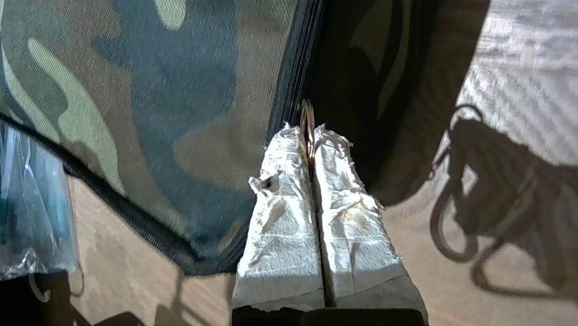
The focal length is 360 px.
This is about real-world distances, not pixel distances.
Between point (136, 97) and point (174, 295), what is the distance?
39.1cm

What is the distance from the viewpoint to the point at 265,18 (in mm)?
127

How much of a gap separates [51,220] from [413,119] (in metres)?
0.635

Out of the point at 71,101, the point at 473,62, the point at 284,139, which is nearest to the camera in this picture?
the point at 284,139

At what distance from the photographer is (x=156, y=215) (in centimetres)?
19.1

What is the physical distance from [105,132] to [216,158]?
0.270ft

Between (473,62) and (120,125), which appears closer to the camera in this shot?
(120,125)

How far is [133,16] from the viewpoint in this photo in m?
0.156

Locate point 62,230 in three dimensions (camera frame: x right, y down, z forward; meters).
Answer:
(-0.410, 0.122, 0.625)

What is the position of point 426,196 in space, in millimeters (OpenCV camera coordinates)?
(103, 25, 270)

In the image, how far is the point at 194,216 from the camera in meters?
0.172

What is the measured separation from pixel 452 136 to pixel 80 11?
0.786 feet

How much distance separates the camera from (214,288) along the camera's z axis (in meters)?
0.433

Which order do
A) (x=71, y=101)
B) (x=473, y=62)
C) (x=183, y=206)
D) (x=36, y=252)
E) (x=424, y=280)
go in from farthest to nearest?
(x=36, y=252), (x=424, y=280), (x=473, y=62), (x=71, y=101), (x=183, y=206)

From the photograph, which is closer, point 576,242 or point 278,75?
point 278,75

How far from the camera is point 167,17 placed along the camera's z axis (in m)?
0.148

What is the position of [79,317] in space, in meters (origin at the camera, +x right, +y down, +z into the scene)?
(-0.422, 0.310, 0.696)

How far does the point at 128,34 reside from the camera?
16.1 centimetres

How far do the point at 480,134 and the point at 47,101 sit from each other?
285 millimetres

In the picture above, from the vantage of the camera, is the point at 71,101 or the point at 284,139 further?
the point at 71,101

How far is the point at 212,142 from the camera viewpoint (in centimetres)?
15.2

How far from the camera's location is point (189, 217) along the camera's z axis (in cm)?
17.5

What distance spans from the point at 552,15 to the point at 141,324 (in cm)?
62.1
